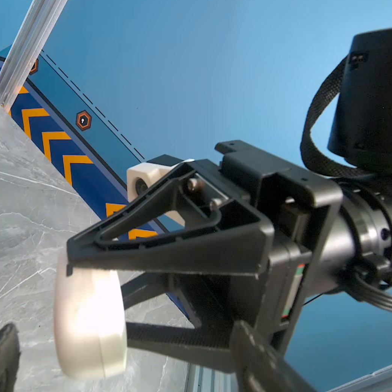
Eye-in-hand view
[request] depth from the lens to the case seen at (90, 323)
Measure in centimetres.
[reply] 8.6cm
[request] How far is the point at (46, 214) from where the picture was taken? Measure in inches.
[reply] 16.4in
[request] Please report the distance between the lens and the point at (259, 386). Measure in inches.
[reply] 3.5in
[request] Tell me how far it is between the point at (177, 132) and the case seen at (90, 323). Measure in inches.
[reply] 20.1in
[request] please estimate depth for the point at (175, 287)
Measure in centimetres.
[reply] 16.1cm
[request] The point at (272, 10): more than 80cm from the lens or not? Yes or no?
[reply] no
